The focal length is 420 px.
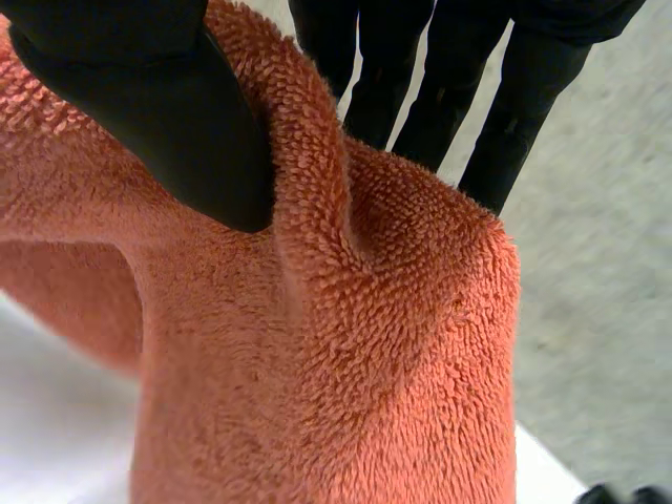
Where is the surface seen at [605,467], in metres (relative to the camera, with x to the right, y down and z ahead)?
(0.365, 0.293, 0.548)

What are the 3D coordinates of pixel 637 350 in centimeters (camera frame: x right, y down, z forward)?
(39.0, 13.0, 52.2)

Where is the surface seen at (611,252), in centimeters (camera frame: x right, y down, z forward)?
(35.8, 0.5, 52.6)

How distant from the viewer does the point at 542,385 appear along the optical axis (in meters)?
0.574

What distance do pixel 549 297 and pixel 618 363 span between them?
4.57 inches

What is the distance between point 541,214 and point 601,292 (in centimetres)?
12.5

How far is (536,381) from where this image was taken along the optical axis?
0.577 metres

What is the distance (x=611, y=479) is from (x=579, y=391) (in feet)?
0.399

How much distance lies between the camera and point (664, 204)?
499mm

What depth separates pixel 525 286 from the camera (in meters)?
0.573

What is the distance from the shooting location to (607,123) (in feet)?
1.697

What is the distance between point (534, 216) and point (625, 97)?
17.7 cm

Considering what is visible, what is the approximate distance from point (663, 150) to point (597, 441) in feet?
1.259

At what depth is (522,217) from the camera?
0.568 meters

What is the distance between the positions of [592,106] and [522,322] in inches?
11.75

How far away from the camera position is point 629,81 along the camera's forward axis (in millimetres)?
504

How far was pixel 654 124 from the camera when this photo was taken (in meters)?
0.497

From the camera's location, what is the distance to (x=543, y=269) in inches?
22.13
